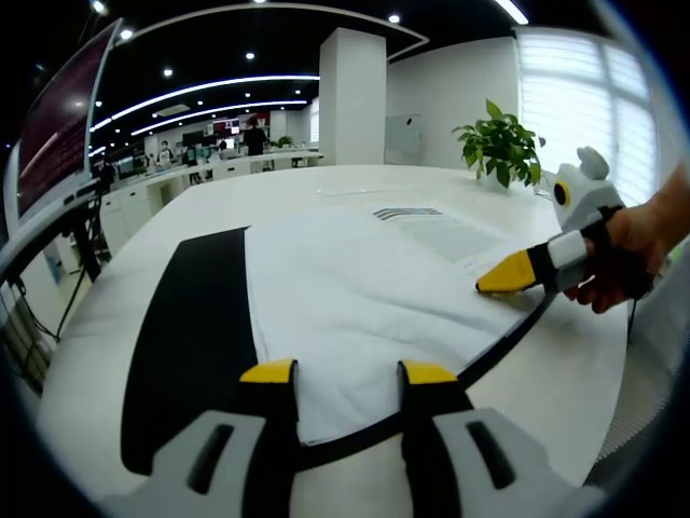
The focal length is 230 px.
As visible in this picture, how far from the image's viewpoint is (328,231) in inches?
11.31

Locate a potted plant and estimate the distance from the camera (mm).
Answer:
(498, 140), 638 mm

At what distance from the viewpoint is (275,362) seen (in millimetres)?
99

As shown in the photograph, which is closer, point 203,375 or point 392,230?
point 203,375

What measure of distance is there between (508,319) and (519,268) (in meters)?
0.040

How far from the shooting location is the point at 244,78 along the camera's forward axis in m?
3.290

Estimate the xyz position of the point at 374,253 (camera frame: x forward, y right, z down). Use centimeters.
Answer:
(23.3, 2.8, -0.6)

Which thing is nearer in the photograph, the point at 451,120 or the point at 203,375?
the point at 203,375

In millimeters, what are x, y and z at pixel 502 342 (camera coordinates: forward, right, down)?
(128, 113, 61)

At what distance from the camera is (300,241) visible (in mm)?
266

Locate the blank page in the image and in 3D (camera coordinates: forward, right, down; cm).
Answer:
[345,291], at (18.1, -0.1, 2.7)

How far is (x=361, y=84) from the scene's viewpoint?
89.65 inches

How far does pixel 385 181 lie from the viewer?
661mm

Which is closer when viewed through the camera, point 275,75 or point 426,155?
point 426,155

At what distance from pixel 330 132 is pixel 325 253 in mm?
2859

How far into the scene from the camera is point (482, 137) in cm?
68.0

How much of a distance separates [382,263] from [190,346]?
0.181m

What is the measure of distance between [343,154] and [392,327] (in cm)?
285.6

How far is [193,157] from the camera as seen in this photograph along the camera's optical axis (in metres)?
4.123
